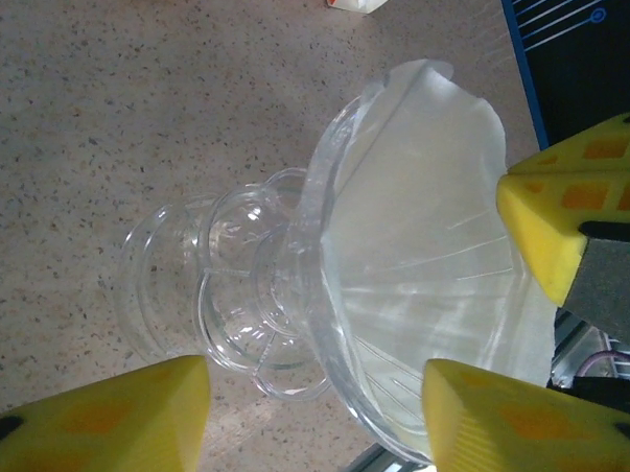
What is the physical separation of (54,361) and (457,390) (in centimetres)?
20.1

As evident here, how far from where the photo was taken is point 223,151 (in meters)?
0.271

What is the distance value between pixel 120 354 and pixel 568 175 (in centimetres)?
21.9

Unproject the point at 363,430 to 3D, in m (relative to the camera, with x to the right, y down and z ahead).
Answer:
(0.037, 0.148, 0.311)

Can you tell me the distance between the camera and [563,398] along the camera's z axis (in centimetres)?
7.0

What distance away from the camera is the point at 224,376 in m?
0.251

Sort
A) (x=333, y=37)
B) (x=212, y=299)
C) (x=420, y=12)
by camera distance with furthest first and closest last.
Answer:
1. (x=420, y=12)
2. (x=333, y=37)
3. (x=212, y=299)

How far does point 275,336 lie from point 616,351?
58.9 centimetres

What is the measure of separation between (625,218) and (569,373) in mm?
541

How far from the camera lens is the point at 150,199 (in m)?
0.238

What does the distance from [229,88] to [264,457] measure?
0.812 ft

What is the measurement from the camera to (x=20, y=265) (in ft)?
0.639

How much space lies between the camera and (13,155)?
19.9 centimetres

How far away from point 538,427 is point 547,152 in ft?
0.300

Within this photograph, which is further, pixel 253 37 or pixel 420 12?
pixel 420 12

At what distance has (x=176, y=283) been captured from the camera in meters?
0.240

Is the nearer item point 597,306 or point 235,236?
point 597,306

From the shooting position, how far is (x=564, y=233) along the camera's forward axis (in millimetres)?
103

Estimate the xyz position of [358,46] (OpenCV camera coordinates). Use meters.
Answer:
(0.041, -0.175, 0.372)

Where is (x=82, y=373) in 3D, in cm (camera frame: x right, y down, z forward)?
(-11.9, 7.0, 20.5)

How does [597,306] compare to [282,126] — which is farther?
[282,126]

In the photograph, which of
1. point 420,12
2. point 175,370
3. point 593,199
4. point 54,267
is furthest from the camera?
point 420,12

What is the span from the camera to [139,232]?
0.759ft
